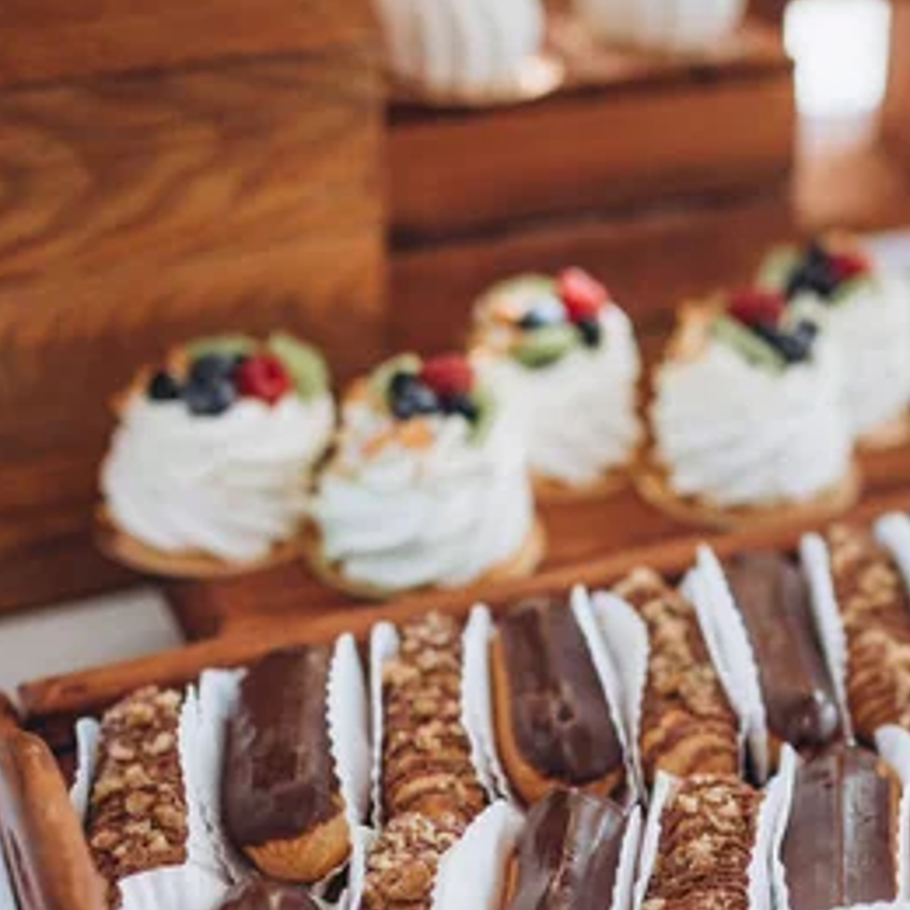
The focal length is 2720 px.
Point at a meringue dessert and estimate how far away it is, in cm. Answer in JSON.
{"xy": [425, 484], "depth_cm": 92.5}
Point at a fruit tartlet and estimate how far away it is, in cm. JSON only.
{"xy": [215, 456], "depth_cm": 94.0}
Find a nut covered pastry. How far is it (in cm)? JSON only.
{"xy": [691, 901], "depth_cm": 75.5}
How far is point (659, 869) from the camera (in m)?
0.769
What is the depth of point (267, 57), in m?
0.935
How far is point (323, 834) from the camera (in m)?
0.778
